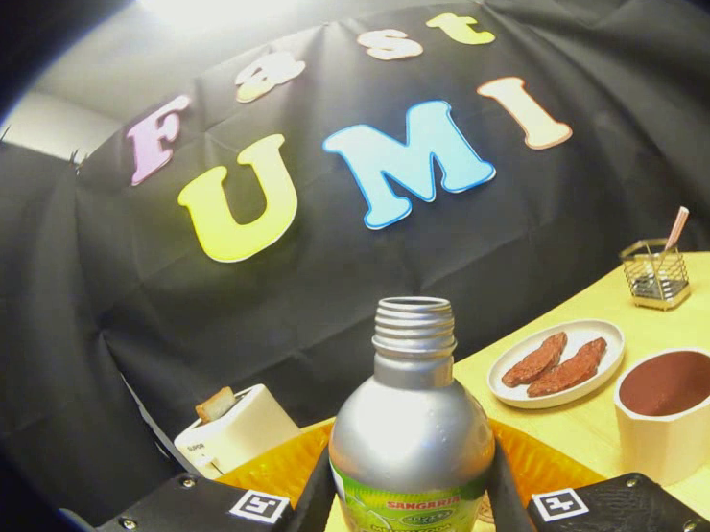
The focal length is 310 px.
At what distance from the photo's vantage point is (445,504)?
73 mm

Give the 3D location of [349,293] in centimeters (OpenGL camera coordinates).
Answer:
(-1.1, -6.3, -62.3)

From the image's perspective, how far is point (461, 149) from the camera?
642mm

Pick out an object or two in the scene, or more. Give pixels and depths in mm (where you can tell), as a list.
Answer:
- orange coaster (540, 465): 73 mm
- cream cup (671, 410)
- cream toaster (234, 428): 299 mm
- wire holder (656, 275)
- silver bottle (411, 440): 82 mm
- white plate (558, 362)

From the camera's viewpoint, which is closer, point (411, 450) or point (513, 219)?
point (411, 450)

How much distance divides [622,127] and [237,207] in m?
1.11

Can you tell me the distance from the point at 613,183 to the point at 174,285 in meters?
1.15

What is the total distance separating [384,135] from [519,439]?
709 millimetres

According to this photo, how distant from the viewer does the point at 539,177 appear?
616mm

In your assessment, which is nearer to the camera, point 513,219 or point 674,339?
point 674,339

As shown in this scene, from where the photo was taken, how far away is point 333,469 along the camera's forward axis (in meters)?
0.09

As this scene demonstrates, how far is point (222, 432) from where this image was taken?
0.29 metres

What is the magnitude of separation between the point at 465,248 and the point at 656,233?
602 millimetres

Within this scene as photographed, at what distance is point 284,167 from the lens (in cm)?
67.7

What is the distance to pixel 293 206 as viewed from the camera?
658mm

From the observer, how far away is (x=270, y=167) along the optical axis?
2.237 feet

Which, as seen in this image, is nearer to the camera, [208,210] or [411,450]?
[411,450]

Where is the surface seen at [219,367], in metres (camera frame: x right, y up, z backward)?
(-0.320, -0.250, -0.637)
